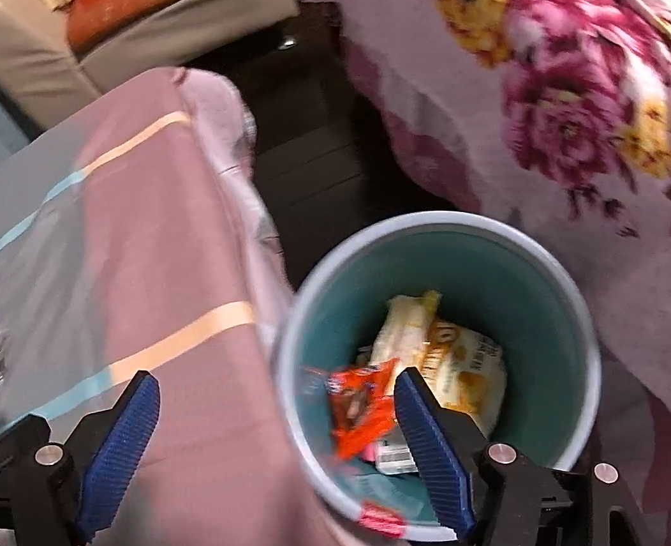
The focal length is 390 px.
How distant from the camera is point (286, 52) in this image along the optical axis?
3.766ft

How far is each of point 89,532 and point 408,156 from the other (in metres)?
0.597

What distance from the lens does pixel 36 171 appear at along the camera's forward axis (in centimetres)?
32.9

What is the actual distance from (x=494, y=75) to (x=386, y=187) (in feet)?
1.927

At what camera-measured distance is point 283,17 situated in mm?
975

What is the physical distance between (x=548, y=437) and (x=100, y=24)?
120.0 cm

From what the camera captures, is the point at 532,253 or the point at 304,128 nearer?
the point at 532,253

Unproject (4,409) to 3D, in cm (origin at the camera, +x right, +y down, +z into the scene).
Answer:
(-26.4, 11.3, 22.0)

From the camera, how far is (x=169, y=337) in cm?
22.7

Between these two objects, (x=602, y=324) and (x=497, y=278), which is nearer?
(x=602, y=324)

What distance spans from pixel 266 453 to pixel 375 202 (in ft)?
2.406

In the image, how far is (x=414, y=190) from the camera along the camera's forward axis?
2.813 feet

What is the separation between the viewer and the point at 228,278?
0.793 ft

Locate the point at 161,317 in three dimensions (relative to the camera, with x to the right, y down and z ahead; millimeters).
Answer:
(-111, 28, 233)

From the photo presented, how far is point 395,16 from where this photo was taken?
1.255ft

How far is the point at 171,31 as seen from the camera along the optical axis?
0.850 metres

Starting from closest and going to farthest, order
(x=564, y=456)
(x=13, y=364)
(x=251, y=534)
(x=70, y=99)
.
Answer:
(x=251, y=534) < (x=564, y=456) < (x=13, y=364) < (x=70, y=99)

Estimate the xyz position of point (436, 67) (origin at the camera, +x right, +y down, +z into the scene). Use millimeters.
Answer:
(115, -217, 370)

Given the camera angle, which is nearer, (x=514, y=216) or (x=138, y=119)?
(x=138, y=119)

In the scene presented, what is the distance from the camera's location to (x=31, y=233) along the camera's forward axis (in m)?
0.290

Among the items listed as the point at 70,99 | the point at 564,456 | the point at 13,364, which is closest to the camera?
the point at 564,456

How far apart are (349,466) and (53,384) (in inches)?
10.69

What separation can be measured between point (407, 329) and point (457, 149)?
0.779 feet
